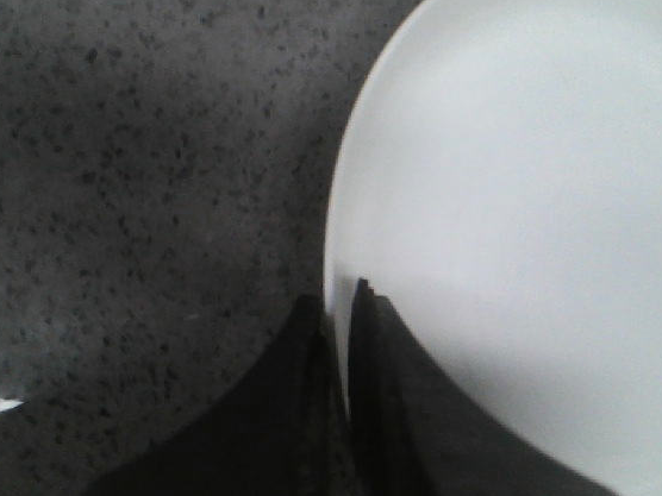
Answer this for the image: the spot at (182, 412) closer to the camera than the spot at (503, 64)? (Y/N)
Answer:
Y
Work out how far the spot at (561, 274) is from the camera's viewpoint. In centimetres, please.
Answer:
17.1
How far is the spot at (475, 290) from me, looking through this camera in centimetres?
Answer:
16.3
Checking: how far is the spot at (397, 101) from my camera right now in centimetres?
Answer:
15.7
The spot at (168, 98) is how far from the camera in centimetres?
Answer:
14.5
